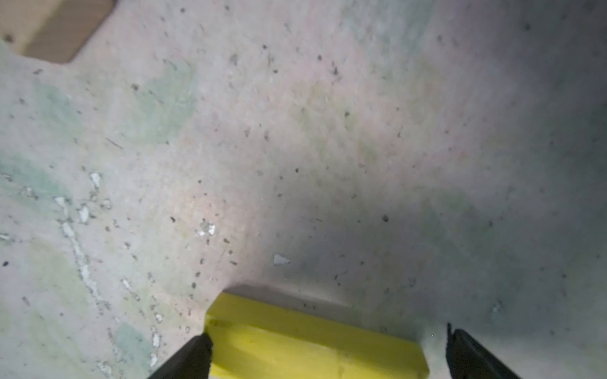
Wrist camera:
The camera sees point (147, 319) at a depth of 11.7 cm.
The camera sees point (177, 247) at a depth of 10.6 cm.
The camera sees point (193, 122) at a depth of 9.3 cm.
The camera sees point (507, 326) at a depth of 9.3 cm.
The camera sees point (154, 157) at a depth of 9.8 cm.
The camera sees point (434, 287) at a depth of 9.4 cm.
